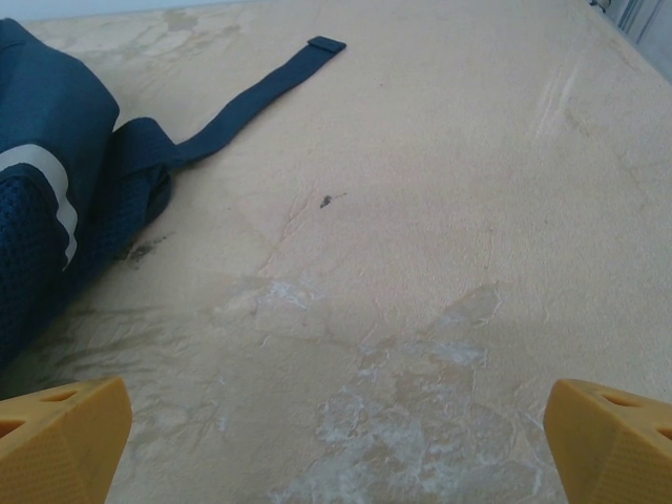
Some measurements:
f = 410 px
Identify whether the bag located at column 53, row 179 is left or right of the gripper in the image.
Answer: left
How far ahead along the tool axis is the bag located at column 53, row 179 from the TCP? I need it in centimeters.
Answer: 6.8
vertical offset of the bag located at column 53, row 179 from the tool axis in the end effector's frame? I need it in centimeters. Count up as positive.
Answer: 3.4
